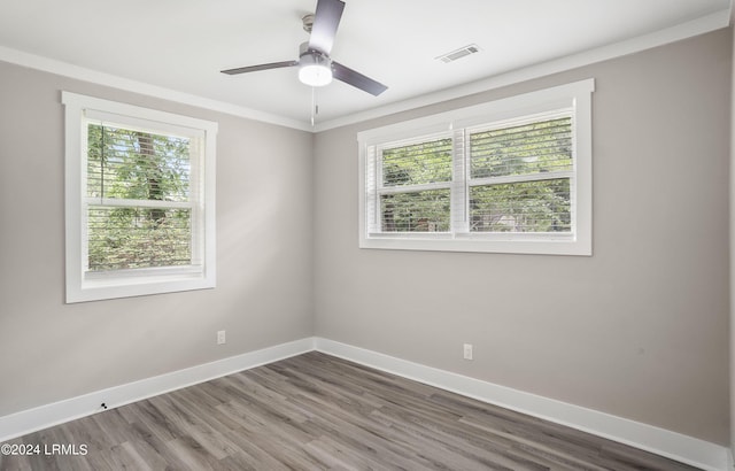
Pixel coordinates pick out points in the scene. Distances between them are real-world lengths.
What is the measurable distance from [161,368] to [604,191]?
3688mm

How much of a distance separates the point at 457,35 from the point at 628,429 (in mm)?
2704

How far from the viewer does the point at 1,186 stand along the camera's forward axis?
8.67ft

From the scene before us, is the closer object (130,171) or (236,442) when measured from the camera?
(236,442)

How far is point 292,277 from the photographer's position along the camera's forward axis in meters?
4.41

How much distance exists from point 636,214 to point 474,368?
1658 millimetres

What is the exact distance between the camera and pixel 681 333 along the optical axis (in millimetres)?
2387

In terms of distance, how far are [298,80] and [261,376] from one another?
2.66 meters

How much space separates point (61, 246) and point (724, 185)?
4.28m

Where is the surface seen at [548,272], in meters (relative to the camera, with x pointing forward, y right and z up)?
(2.90, 1.31, -0.27)

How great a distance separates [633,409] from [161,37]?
3.78m

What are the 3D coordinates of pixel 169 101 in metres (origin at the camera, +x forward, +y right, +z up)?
(3.43, -1.70, 1.15)

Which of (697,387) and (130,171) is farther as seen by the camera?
(130,171)

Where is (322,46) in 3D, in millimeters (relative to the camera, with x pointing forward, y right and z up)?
(2100, -239, 993)

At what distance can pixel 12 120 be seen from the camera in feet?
8.79

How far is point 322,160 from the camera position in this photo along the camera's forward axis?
14.9 feet

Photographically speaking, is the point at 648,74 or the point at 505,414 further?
the point at 505,414

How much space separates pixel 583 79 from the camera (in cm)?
274

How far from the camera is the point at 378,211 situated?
4.09 metres

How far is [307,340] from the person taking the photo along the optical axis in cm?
453

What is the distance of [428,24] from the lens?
7.68 ft
